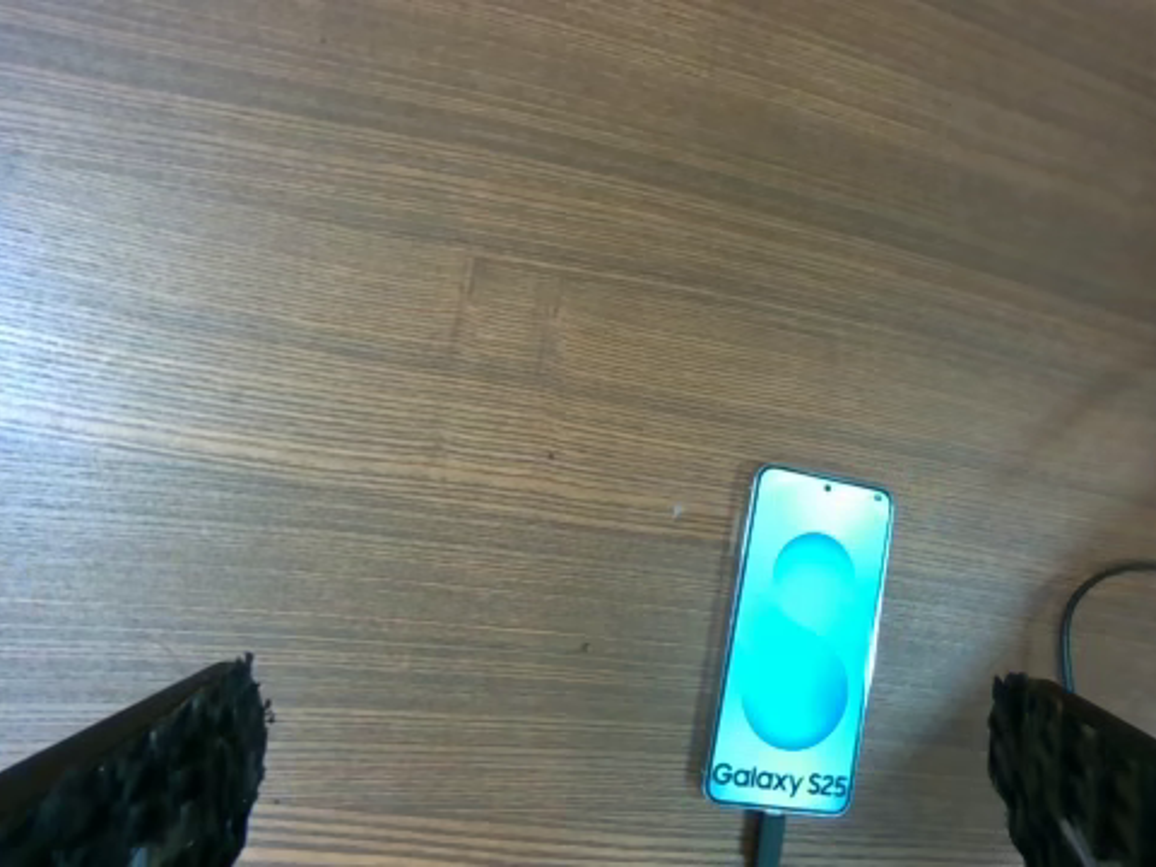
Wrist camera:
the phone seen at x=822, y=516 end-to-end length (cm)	14.4
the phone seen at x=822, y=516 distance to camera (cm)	35.0
